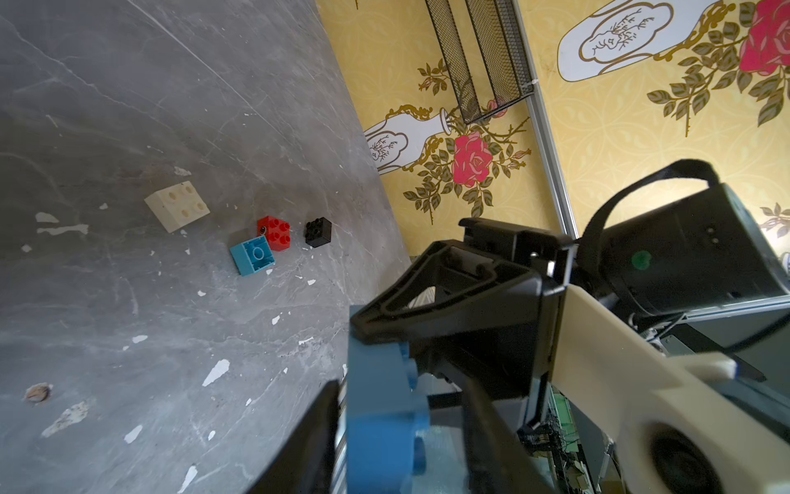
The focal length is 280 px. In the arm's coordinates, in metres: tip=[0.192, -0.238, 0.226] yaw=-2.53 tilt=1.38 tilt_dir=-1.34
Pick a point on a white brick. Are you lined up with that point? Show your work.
White brick: at (177, 204)
Going straight down, the gripper lands at: (90, 435)
Gap right in the image ≈ -0.034 m, after correcting for the viewing angle (in raw pixels, the point is right of the landing spot)
Gap up in the image ≈ 0.153 m
Image right, in the arm's axes = (cos(yaw), sin(yaw)) = (cos(-2.53), sin(-2.53)) = (-0.819, -0.574)
Image up, in the arm's axes = (-sin(yaw), cos(yaw)) = (0.574, -0.819)
Move = gap right × image right + gap up × image up = -0.034 × (-0.819, -0.574) + 0.153 × (0.574, -0.819) = (0.116, -0.106) m
Goal = tip + move = (0.192, -0.238) + (0.116, -0.106) = (0.308, -0.344) m
Length of the move = √(0.116² + (-0.106)²) = 0.157 m
Lined up (within 0.02 m)? 0.157 ≥ 0.02, so no
